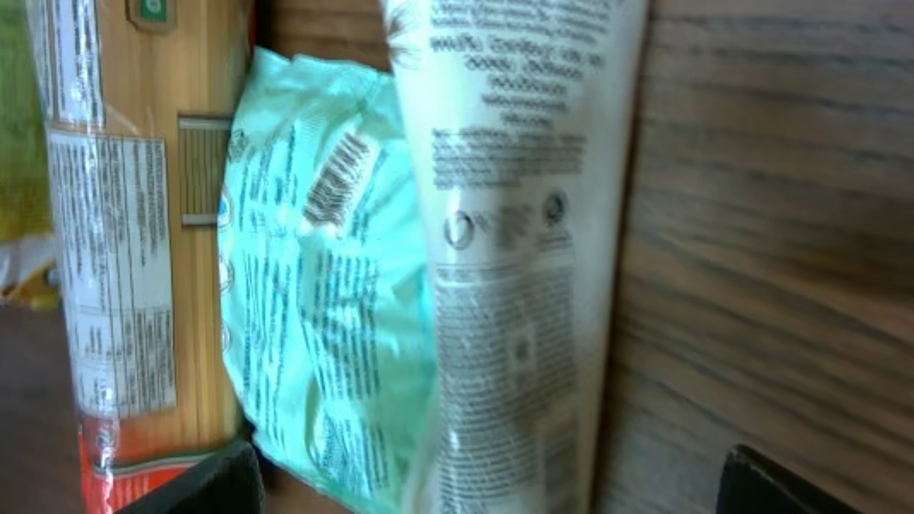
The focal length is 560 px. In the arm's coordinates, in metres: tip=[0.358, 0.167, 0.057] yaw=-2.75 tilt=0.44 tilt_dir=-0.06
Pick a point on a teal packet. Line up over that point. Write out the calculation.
Teal packet: at (326, 288)
Where the gripper would land: (528, 416)
Error right in the picture ≈ -0.064 m
Error up in the picture ≈ 0.016 m
Picture right, in the arm's axes = (cos(yaw), sin(yaw)) = (cos(-2.75), sin(-2.75)) = (-0.924, -0.382)
Picture up, in the arm's axes = (-sin(yaw), cos(yaw)) = (0.382, -0.924)
Move = error right × picture right + error up × picture up = -0.064 × (-0.924, -0.382) + 0.016 × (0.382, -0.924) = (0.065, 0.010) m
Target = tip + move = (0.358, 0.167) + (0.065, 0.010) = (0.423, 0.177) m
Length of the move = √(0.065² + 0.010²) = 0.066 m
Lined up already (within 0.02 m)? 0.066 ≥ 0.02, so no
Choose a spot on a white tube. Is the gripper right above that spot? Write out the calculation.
White tube: at (516, 36)
Where the gripper would land: (528, 416)
Error right in the picture ≈ -0.006 m
Error up in the picture ≈ 0.074 m
Picture right, in the arm's axes = (cos(yaw), sin(yaw)) = (cos(-2.75), sin(-2.75)) = (-0.924, -0.382)
Picture up, in the arm's axes = (-sin(yaw), cos(yaw)) = (0.382, -0.924)
Move = error right × picture right + error up × picture up = -0.006 × (-0.924, -0.382) + 0.074 × (0.382, -0.924) = (0.034, -0.066) m
Target = tip + move = (0.358, 0.167) + (0.034, -0.066) = (0.392, 0.101) m
Length of the move = √(0.034² + (-0.066)²) = 0.074 m
Lined up (within 0.02 m)? 0.074 ≥ 0.02, so no
